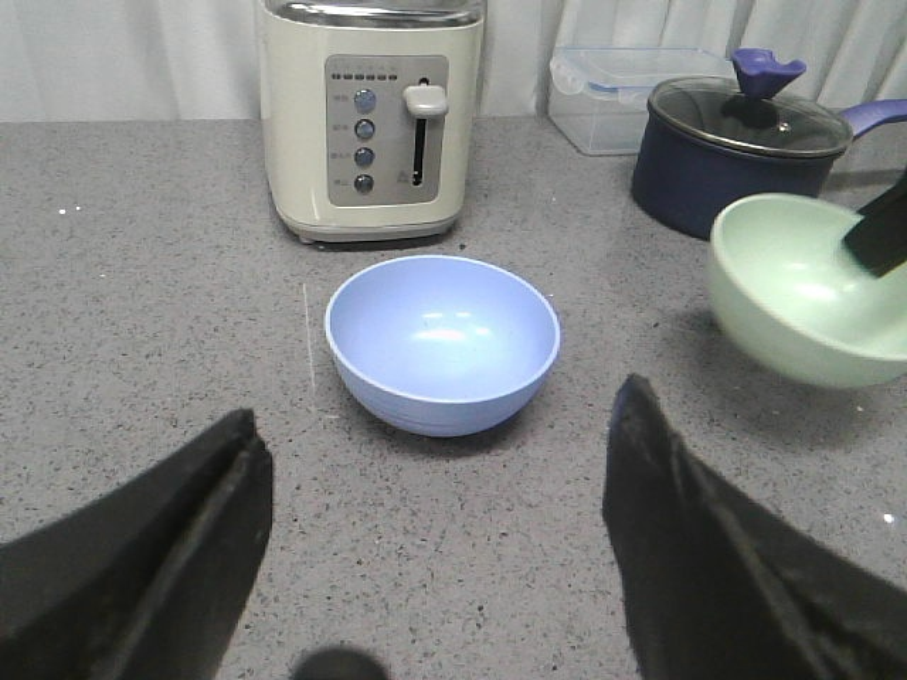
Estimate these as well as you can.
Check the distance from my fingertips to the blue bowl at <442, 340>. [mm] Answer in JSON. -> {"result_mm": 338}
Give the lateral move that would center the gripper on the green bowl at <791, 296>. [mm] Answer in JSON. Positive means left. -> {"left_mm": -217}
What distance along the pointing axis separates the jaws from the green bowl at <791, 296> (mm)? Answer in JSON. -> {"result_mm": 317}
